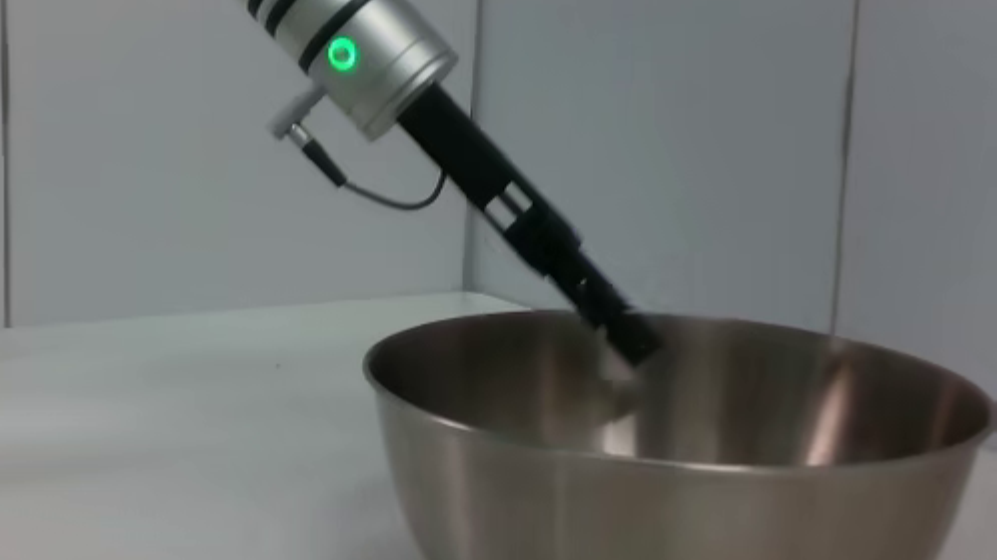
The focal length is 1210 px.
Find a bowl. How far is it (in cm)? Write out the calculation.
Location: (677, 543)
Opposite edges: (396, 482), (953, 517)
Size in the image = sqrt((953 - 396)^2 + (517 - 482)^2) = 558 px
Actual size ≈ 17.8 cm
Depth = focal length * actual size / size in the image = 1210 * 17.8 / 558 = 38.6 cm
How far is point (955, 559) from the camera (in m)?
0.522
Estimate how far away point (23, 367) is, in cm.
78.4
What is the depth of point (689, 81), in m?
0.822
